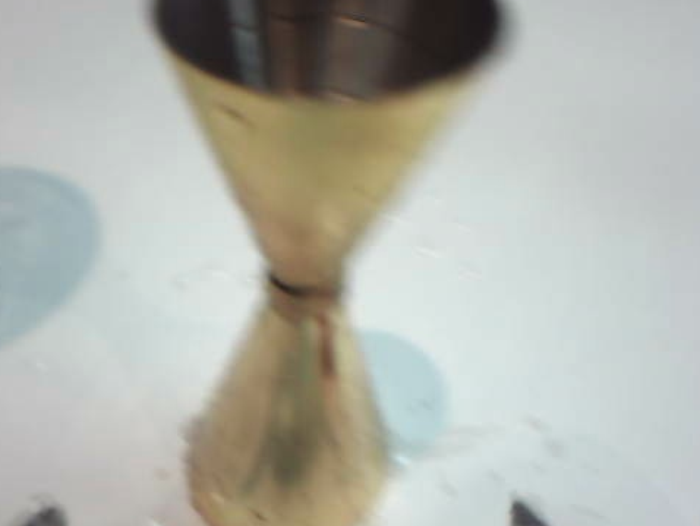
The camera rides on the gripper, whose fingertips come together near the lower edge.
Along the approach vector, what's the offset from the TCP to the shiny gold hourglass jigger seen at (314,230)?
Something like 1.5 cm.
